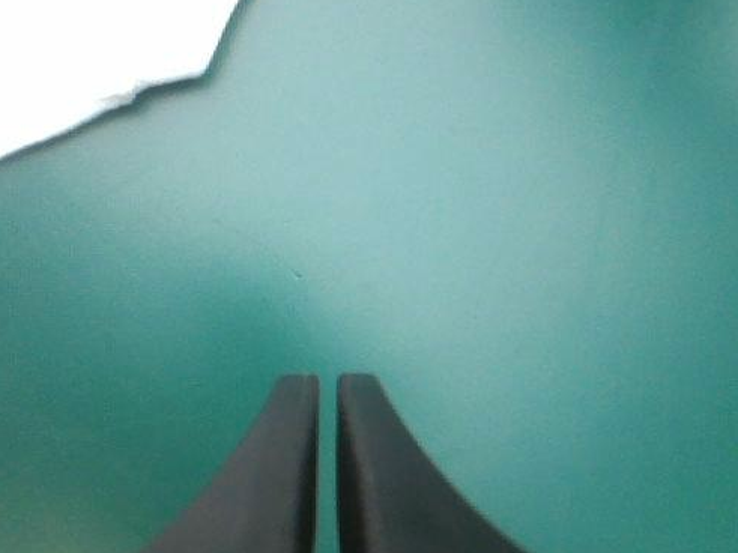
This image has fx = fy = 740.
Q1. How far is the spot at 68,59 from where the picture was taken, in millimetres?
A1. 209 mm

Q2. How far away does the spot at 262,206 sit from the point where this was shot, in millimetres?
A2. 218 mm

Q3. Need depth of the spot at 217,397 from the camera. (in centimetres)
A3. 22.2 cm

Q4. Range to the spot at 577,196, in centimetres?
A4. 23.1 cm

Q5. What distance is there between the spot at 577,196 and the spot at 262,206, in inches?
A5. 3.8 in

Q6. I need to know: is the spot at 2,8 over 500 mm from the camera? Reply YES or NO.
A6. NO

